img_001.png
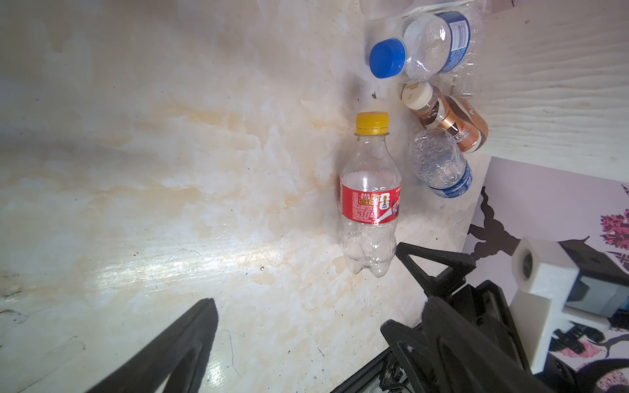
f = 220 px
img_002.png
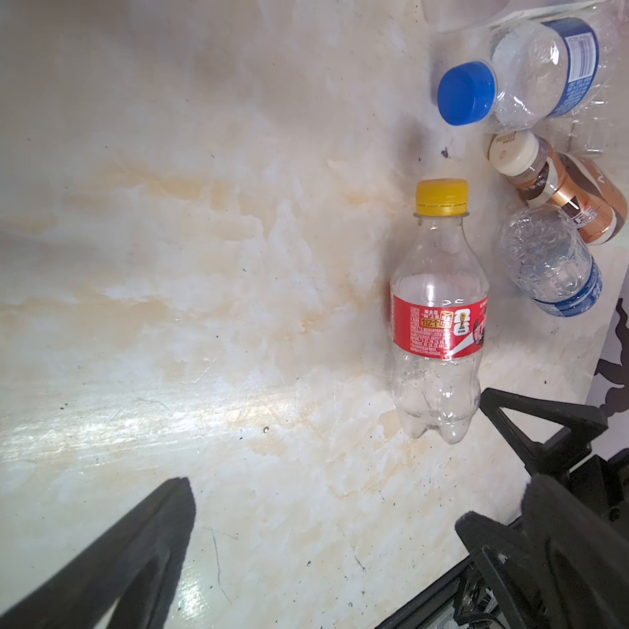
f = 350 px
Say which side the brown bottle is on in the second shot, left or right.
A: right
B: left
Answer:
A: right
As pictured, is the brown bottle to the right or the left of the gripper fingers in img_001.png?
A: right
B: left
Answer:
A: right
